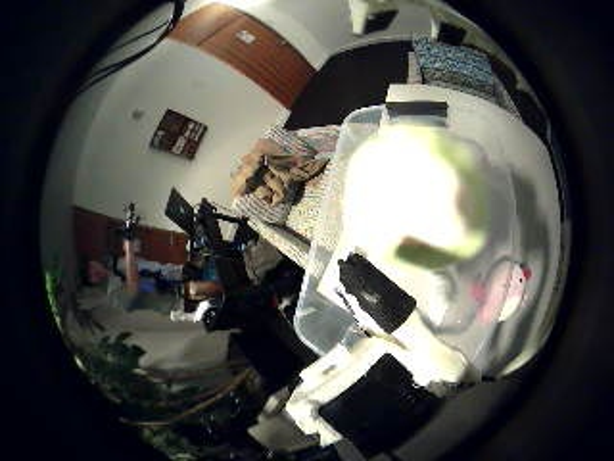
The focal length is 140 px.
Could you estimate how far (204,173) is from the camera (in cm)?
184.5

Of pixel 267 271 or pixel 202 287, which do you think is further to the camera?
pixel 267 271

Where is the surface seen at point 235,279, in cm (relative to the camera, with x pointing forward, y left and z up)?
(70.8, 37.3, -28.2)

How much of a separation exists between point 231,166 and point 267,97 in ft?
4.560

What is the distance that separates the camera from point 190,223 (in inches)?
32.63

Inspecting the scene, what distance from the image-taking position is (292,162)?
87.7cm

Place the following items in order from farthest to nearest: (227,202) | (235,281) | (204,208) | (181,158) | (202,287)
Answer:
(227,202) → (181,158) → (204,208) → (235,281) → (202,287)

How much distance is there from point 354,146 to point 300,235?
72.4 centimetres

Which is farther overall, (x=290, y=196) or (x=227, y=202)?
(x=227, y=202)

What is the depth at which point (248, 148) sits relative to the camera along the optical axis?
7.020 feet

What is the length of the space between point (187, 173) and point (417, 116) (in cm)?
249.1

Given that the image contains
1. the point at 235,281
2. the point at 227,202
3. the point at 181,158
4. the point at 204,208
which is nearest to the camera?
the point at 235,281

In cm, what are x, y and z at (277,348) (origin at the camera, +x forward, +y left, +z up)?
(117.6, 27.4, -123.1)

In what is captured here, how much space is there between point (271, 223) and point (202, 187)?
5.571 ft

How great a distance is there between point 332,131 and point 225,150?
6.330 feet

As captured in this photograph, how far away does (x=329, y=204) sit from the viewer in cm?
24.0

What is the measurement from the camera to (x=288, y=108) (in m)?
2.243

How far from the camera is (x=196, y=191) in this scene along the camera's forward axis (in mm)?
1858

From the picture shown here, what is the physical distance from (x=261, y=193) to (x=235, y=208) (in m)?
0.208

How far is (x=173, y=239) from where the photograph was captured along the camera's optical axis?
1.643m

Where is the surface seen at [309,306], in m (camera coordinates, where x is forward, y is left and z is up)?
(0.247, -0.010, -0.146)

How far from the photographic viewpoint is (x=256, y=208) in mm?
911

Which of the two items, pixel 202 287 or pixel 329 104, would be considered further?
pixel 329 104
